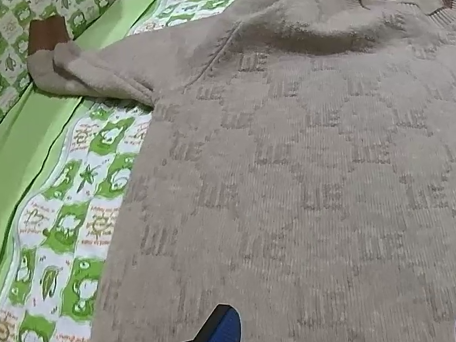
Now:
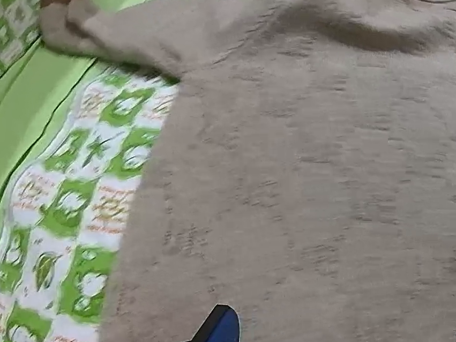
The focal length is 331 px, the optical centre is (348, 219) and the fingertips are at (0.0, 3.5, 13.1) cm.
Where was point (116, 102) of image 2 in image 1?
[102, 133]
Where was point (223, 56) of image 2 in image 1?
[190, 80]
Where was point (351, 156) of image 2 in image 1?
[301, 153]
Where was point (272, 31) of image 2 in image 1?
[231, 52]
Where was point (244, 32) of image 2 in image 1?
[207, 56]
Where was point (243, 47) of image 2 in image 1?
[206, 70]
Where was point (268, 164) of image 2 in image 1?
[228, 169]
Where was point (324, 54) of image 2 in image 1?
[278, 65]
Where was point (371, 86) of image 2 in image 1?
[322, 87]
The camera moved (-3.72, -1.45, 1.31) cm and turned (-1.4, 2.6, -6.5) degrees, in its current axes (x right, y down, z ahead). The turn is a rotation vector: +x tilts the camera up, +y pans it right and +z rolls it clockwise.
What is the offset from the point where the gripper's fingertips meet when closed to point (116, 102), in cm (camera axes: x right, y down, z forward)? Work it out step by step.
Match in image 1: (102, 133)
Lens distortion: too large to triangulate
Estimated depth ≈ 21.2 cm
Right of the camera ≈ -19.3 cm
Down from the camera ≈ -9.7 cm
From the fingertips = (right, down, depth) − fingertips = (-19.3, -9.7, 21.2) − (0.0, 3.5, 13.1) = (-19.3, -13.2, 8.1) cm
Between the fingers? no
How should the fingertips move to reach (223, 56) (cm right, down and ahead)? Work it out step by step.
Match in image 1: (190, 80)
Lens distortion: too large to triangulate
Estimated depth ≈ 23.8 cm
Right of the camera ≈ -10.4 cm
Down from the camera ≈ -13.6 cm
From the fingertips = (right, down, depth) − fingertips = (-10.4, -13.6, 23.8) − (0.0, 3.5, 13.1) = (-10.4, -17.1, 10.7) cm
Between the fingers? no
